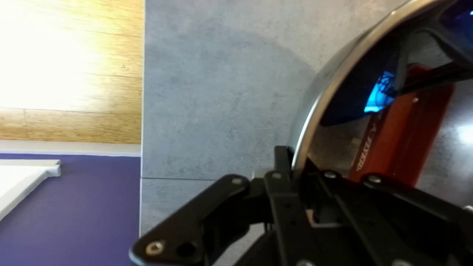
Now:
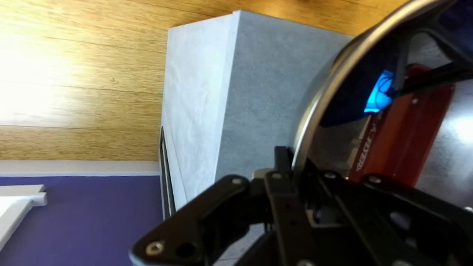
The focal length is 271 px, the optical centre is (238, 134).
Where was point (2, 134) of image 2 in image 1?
[28, 117]
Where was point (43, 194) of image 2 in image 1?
[57, 166]
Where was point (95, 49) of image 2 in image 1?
[107, 38]
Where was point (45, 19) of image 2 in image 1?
[64, 12]
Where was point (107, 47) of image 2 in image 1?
[118, 36]
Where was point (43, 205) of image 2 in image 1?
[57, 176]
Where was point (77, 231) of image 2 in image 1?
[82, 197]
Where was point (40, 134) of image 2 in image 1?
[61, 117]
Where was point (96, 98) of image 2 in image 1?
[109, 84]
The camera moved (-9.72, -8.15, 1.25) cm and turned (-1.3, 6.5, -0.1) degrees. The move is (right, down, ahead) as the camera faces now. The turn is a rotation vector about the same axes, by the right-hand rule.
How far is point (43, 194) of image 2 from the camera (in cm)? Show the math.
Match in image 1: (57, 166)
Lens distortion: small
Without the rotation = (57, 166) rotated by (1.3, -6.5, 0.1) degrees = (9, 162)
Shift in x = 9 - 43 = -34 px
Pixels from centre = 9 - 238 = -229 px
Depth = (focal length * move right - pixels from centre * move ahead) / shift = (271 * (-9.72) - (-229) * 1.25) / (-34) = (-2634.12 - (-286.25)) / (-34) = -2347.87 / (-34) = 69.1 cm
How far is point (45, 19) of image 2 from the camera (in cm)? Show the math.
Match in image 1: (64, 12)
Lens distortion: small
Without the rotation = (64, 12) rotated by (1.3, -6.5, 0.1) degrees = (15, -7)
Shift in x = 15 - 45 = -30 px
Pixels from centre = 15 - 238 = -223 px
Depth = (focal length * move right - pixels from centre * move ahead) / shift = (271 * (-9.72) - (-223) * 1.25) / (-30) = (-2634.12 - (-278.75)) / (-30) = -2355.37 / (-30) = 78.5 cm
